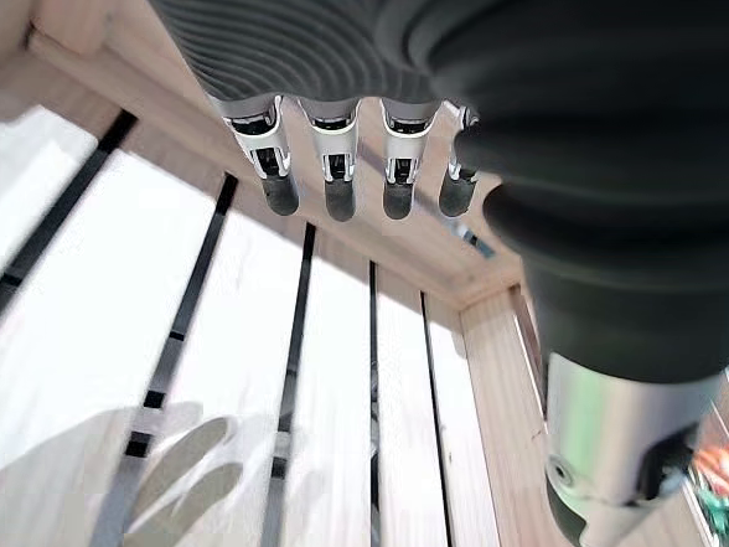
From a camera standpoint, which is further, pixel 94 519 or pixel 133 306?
pixel 133 306

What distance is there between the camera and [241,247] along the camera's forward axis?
1.032 ft

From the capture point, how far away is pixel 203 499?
20.6 centimetres

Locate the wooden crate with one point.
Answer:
(336,398)

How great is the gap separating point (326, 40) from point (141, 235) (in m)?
0.242

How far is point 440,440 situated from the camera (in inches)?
13.80

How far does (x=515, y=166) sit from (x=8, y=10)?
0.280 m

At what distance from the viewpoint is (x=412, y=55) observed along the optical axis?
0.064 metres

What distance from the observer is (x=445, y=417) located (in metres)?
0.372

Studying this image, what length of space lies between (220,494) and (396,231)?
265mm

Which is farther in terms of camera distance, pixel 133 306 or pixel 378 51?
pixel 133 306

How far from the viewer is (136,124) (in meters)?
0.294

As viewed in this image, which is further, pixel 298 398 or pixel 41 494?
pixel 298 398

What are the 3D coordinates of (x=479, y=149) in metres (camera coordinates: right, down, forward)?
(0.019, -0.020, 0.065)

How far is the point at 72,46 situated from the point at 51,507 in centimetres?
26.3

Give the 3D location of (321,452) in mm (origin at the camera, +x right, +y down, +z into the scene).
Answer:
(-30, 126, 267)

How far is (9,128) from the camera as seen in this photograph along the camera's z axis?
0.236m

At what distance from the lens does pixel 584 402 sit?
0.237ft
